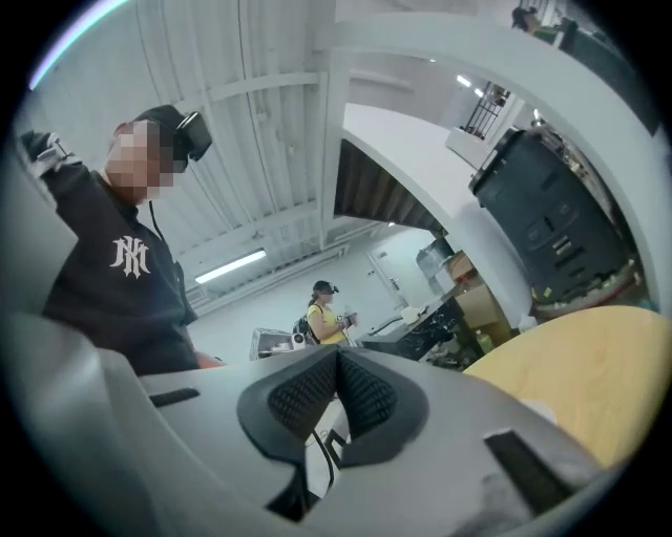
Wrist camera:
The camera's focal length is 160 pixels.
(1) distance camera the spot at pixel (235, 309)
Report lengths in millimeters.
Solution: About 2885 mm
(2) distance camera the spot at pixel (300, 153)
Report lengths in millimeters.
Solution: About 1568 mm
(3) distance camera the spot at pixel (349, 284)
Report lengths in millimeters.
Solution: About 3406 mm
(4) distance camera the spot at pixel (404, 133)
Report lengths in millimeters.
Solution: About 1398 mm
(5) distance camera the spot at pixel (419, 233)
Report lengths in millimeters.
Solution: About 4073 mm
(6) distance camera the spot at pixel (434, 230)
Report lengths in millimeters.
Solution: About 2773 mm
